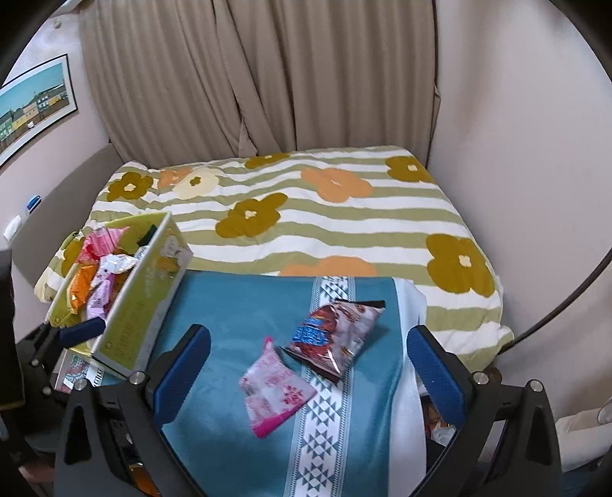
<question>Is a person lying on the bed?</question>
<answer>No, nobody is on it.</answer>
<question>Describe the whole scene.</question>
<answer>A gripper's black and blue fingers reach over a surface covered with a teal cloth, where two colorful packets lie beside an open box filled with more packets. Behind it is a bed with a striped, flowered cover. Closed beige curtains hang at the back, and a framed picture is on the left wall.</answer>
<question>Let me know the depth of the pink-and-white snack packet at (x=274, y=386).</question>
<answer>~264 mm.</answer>
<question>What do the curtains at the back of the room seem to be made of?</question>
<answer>They seem to be made of a heavy woven fabric.</answer>
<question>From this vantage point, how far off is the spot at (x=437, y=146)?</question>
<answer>~1104 mm.</answer>
